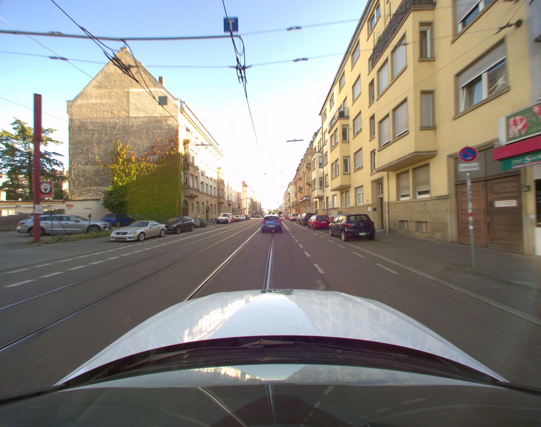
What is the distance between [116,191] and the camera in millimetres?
26450

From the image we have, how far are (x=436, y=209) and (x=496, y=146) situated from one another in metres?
4.11

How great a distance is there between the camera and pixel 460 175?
8.42 meters

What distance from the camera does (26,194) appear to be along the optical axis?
33.6 metres

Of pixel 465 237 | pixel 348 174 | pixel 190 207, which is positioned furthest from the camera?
pixel 190 207

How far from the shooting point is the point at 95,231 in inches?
603

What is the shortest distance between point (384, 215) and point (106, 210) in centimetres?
3233

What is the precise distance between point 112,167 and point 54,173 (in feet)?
76.0

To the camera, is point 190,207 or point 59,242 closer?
point 59,242

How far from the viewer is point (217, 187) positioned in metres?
43.8

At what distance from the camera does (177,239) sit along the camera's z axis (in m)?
13.5

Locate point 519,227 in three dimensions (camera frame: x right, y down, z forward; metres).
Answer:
(7.58, 0.47, 6.26)

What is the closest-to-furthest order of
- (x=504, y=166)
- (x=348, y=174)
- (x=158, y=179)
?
1. (x=504, y=166)
2. (x=348, y=174)
3. (x=158, y=179)

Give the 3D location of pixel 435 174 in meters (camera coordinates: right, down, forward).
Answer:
(7.52, -1.75, 9.43)

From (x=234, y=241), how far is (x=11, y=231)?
21537 millimetres

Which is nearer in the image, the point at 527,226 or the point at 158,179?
the point at 527,226

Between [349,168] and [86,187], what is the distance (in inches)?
1296

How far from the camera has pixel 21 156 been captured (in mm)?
35634

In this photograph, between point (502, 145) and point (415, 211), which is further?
point (415, 211)

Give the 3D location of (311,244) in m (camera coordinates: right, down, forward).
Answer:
(1.82, 1.58, 10.03)

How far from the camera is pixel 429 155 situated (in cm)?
939

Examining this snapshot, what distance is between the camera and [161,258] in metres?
7.40

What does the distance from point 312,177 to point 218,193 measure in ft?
68.9
